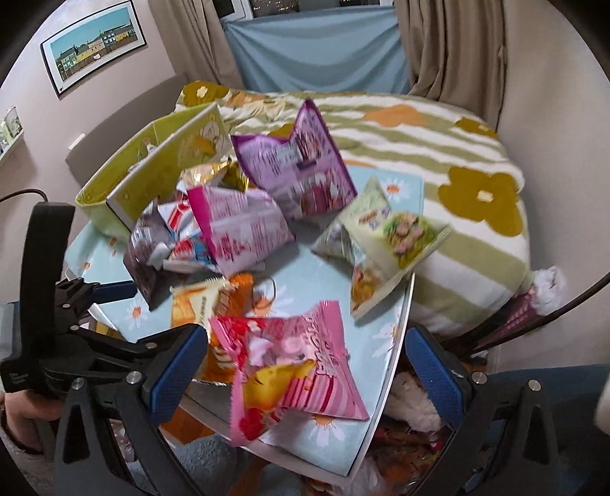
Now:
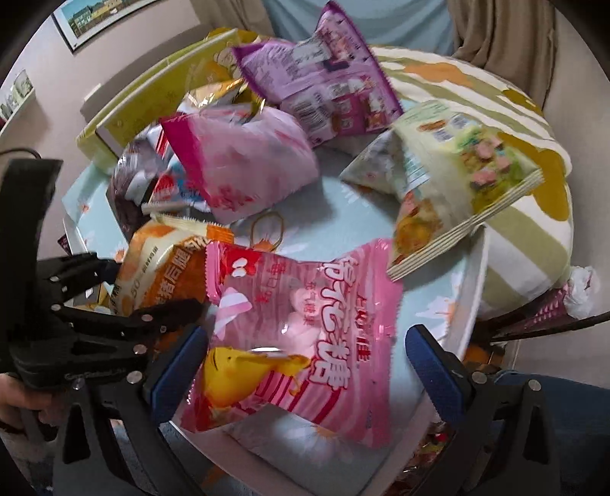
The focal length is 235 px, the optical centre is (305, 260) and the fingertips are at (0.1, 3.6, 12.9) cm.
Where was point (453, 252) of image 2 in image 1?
[394, 293]
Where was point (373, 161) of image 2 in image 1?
[332, 243]
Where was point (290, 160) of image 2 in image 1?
[273, 230]
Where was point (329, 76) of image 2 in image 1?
[301, 175]
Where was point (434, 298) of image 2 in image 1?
[384, 324]
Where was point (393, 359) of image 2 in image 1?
[350, 368]
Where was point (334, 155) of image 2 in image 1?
[305, 228]
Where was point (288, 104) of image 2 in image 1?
[271, 193]
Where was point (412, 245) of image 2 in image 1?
[363, 297]
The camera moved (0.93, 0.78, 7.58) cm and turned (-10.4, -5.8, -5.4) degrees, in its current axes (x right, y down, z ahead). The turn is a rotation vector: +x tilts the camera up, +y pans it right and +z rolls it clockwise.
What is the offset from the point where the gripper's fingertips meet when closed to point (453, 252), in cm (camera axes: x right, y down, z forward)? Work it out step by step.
Same point in image 1: (394, 293)
Lens distortion: too large to triangulate
Estimated depth: about 12.8 cm
Right of the camera: about 9.5 cm
Down from the camera: about -0.5 cm
Offset = (right, down, depth) - fingertips = (9.5, -0.5, 12.8) - (0.1, 3.6, 12.9) = (9.4, -4.1, -0.1) cm
Would the fingertips close on that exact spot? no
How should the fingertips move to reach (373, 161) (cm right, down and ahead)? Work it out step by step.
Same point in image 1: (332, 243)
Lens distortion: too large to triangulate
Estimated depth: about 13.1 cm
Right of the camera: about 4.2 cm
Down from the camera: about -6.1 cm
Offset = (right, down, depth) - fingertips = (4.2, -6.1, 13.1) - (0.1, 3.6, 12.9) = (4.1, -9.7, 0.2) cm
Would the fingertips close on that exact spot? no
